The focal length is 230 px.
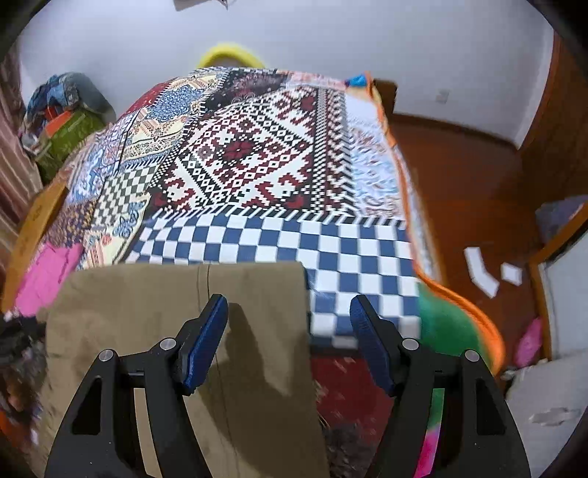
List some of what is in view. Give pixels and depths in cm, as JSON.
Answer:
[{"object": "pants", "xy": [176, 305], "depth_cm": 13.2}, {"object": "wooden floor", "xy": [470, 191], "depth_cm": 85.4}, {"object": "orange-trimmed blanket", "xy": [459, 305], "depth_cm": 14.2}]

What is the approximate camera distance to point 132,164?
33.7 cm

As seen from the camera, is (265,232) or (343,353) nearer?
(343,353)

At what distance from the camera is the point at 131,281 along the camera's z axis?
136 millimetres

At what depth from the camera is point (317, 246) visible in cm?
17.9

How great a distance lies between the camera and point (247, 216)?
0.659ft

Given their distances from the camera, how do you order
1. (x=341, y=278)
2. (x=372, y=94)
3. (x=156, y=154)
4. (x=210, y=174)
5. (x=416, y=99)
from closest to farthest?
(x=341, y=278) < (x=210, y=174) < (x=156, y=154) < (x=372, y=94) < (x=416, y=99)

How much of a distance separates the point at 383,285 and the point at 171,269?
0.153 meters

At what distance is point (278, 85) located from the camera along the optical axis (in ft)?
1.052

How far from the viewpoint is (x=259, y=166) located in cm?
23.4

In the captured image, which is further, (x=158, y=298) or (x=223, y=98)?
(x=223, y=98)

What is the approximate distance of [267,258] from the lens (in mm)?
181

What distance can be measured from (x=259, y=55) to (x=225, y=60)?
0.190m

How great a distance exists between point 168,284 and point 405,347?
13.9cm

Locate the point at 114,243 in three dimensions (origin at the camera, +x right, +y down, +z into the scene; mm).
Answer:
(-188, 0, 195)

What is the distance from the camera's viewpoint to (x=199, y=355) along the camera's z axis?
0.071 m

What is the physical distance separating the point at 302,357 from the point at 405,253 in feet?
0.375

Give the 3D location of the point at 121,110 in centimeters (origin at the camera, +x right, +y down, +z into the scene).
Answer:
(-117.5, -94.5, 106.6)
